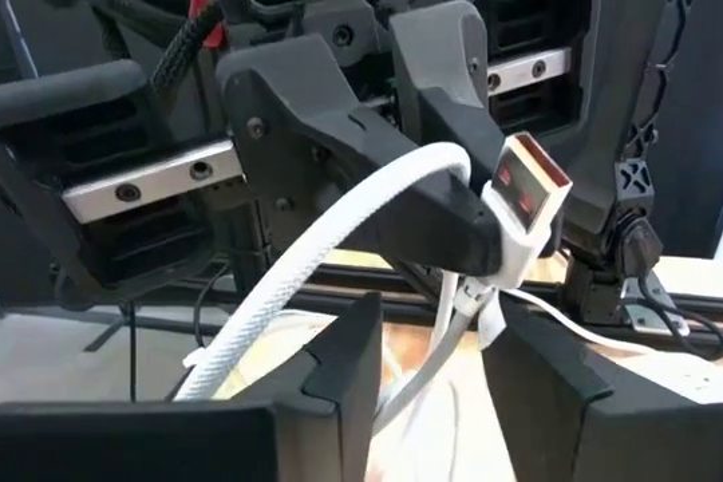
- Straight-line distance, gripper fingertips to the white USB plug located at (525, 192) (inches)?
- 1.9 inches
